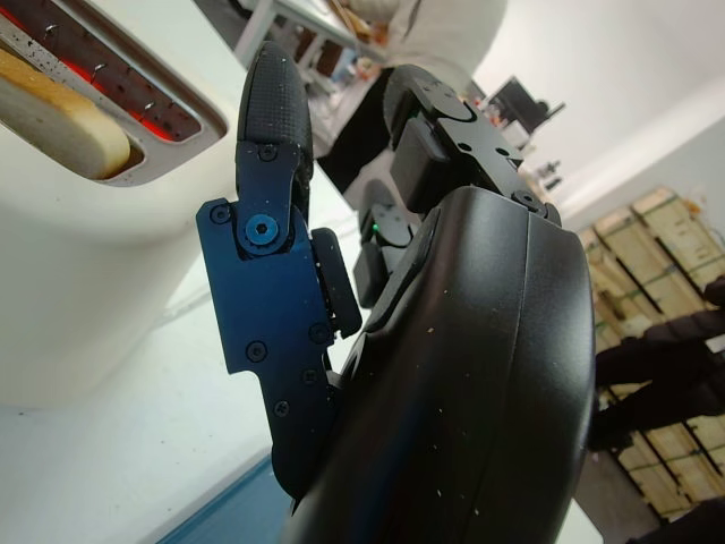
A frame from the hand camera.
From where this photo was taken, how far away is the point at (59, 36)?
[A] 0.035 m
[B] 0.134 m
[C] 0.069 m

B

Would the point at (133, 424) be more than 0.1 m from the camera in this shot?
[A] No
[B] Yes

B

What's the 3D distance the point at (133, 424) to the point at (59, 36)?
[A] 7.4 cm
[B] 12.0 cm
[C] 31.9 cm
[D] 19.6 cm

D

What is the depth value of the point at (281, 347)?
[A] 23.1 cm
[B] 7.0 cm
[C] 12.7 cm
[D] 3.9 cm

B

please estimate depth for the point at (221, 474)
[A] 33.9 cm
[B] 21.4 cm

B

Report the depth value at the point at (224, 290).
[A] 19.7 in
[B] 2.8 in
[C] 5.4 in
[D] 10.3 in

B

